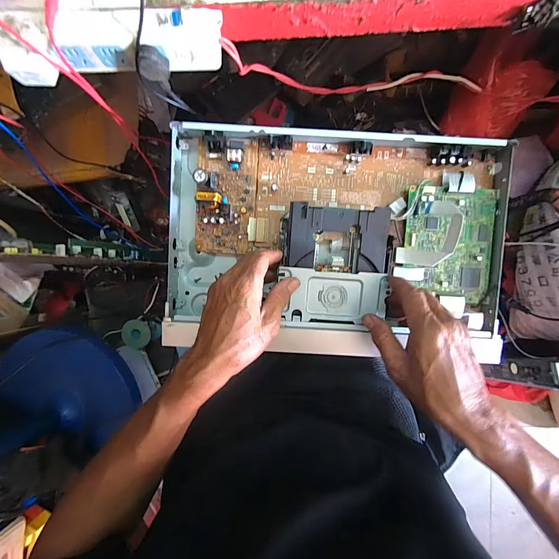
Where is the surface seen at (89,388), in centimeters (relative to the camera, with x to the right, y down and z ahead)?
(-34.4, 19.8, 55.2)

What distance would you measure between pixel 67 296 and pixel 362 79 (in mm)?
880

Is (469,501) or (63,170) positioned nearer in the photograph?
(63,170)

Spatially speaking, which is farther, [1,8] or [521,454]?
[1,8]

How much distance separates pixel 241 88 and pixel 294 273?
1.570ft

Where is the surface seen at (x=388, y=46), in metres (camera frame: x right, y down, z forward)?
(0.218, -0.464, 0.605)

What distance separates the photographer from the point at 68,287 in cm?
78.3

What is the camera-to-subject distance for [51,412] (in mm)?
554

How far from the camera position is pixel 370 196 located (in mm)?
396

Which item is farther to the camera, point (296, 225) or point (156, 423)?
point (296, 225)

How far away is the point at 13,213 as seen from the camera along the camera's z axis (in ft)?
1.749

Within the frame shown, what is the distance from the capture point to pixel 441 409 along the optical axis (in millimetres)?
283

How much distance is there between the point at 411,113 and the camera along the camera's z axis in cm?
60.6

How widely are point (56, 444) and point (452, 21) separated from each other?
2.704 ft

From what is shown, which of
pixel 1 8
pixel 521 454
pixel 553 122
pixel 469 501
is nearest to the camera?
pixel 521 454

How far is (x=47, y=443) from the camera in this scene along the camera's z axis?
0.517m

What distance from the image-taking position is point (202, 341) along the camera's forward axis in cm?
31.4

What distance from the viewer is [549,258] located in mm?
515

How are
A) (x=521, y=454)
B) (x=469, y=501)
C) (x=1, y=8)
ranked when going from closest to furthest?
(x=521, y=454) → (x=1, y=8) → (x=469, y=501)

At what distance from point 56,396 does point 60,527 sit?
0.334 meters

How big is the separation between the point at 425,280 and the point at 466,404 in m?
0.162

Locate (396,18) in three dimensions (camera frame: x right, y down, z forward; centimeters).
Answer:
(12.4, -27.7, 32.2)

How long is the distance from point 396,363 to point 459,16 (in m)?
0.373
